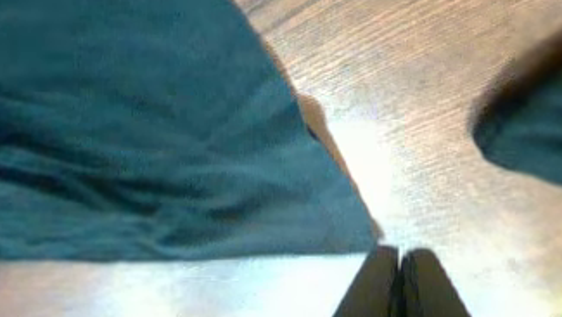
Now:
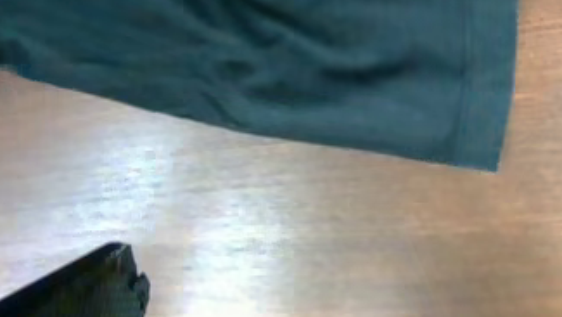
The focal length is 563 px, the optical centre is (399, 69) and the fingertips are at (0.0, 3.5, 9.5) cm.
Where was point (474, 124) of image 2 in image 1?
[341, 221]
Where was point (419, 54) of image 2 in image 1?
[266, 190]
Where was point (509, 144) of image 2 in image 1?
[377, 228]
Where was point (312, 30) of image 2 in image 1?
[178, 192]
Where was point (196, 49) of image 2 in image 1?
[106, 219]
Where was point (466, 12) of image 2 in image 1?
[278, 159]
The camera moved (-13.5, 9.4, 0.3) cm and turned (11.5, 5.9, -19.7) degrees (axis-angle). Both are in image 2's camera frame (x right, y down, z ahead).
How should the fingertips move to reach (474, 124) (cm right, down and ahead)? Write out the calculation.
In image 1: (341, 221)
Lens distortion: small
Without the rotation = (341, 221) rotated by (-11.5, -5.9, 19.7) degrees = (202, 311)
Shift in x = 202 - 474 = -272 px
Pixels from centre = 202 - 399 = -197 px
Depth = (focal length · move right - pixels from centre · move ahead) / shift = (563 · (-13.5) - (-197) · 0.3) / (-272) = (-7600.5 - (-59.1)) / (-272) = -7541.4 / (-272) = 27.7 cm
Right of the camera = (x - centre x) · depth / focal length = (474 - 399) · 27.7 / 563 = 3.7 cm
Down from the camera = (y - centre y) · depth / focal length = (124 - 69) · 27.7 / 563 = 2.7 cm
From the fingertips = (right, down, depth) - fingertips = (3.7, 2.7, 27.7) - (0.0, 3.5, 9.5) = (3.7, -0.8, 18.2) cm
Would the fingertips close on that exact spot? no
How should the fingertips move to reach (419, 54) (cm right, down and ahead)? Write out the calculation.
In image 1: (266, 190)
Lens distortion: small
Without the rotation = (266, 190) rotated by (-11.5, -5.9, 19.7) degrees = (137, 250)
Shift in x = 137 - 419 = -282 px
Pixels from centre = 137 - 399 = -262 px
Depth = (focal length · move right - pixels from centre · move ahead) / shift = (563 · (-13.5) - (-262) · 0.3) / (-282) = (-7600.5 - (-78.6)) / (-282) = -7521.9 / (-282) = 26.7 cm
Right of the camera = (x - centre x) · depth / focal length = (419 - 399) · 26.7 / 563 = 0.9 cm
Down from the camera = (y - centre y) · depth / focal length = (54 - 69) · 26.7 / 563 = -0.7 cm
From the fingertips = (right, down, depth) - fingertips = (0.9, -0.7, 26.7) - (0.0, 3.5, 9.5) = (0.9, -4.2, 17.2) cm
Would the fingertips close on that exact spot? no
